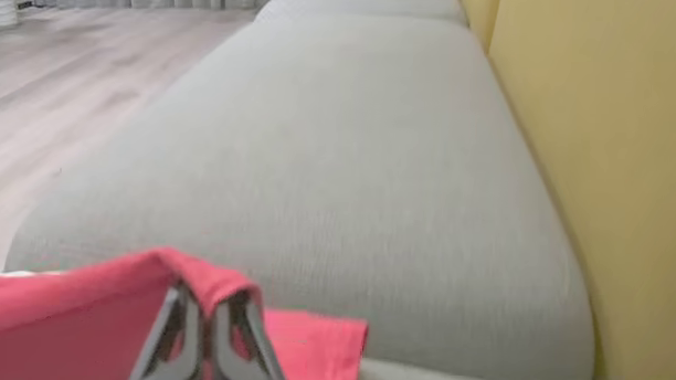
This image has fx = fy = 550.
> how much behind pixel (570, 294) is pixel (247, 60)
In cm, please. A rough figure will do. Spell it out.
Forty-eight centimetres.
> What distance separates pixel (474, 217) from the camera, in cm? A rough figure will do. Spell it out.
Fifty-five centimetres.
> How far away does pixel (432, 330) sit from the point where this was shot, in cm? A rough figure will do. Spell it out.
Forty-five centimetres.
